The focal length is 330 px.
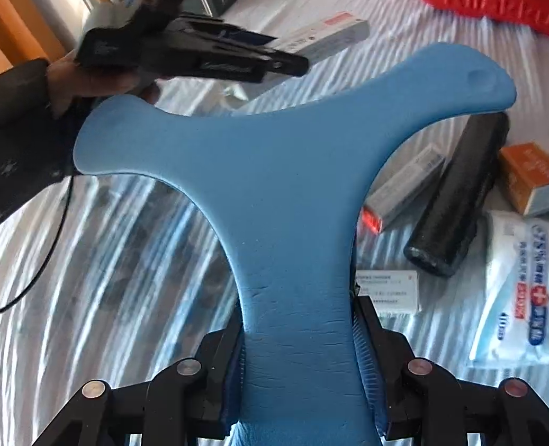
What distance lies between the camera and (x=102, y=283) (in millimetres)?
263

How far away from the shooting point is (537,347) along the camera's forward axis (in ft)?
0.42

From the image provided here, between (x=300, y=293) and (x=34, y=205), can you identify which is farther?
(x=34, y=205)

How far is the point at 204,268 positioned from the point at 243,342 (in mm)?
152

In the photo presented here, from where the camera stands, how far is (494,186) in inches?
7.82

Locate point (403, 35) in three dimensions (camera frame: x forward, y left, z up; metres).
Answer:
(0.317, -0.147, 0.221)

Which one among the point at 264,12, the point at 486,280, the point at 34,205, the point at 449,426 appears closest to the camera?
the point at 449,426

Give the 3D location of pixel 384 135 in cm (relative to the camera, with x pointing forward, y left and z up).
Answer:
(11.4, -4.0, 3.3)

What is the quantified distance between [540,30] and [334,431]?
0.48m

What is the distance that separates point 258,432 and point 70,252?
30.4cm

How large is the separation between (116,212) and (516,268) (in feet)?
1.10

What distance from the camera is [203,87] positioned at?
1.182 ft

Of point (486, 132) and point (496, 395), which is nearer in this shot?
point (496, 395)

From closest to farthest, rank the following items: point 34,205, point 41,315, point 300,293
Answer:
point 300,293 < point 41,315 < point 34,205

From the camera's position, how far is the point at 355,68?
307mm

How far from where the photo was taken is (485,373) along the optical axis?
0.15m

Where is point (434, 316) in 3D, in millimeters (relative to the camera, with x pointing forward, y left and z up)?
(176, -96, -58)

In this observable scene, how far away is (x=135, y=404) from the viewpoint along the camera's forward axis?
2.68 inches

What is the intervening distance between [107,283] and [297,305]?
229 mm

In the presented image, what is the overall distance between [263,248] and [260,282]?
1.1 centimetres

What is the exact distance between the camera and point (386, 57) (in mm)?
304

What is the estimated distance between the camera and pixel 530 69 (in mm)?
246

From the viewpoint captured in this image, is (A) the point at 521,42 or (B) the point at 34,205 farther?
(B) the point at 34,205
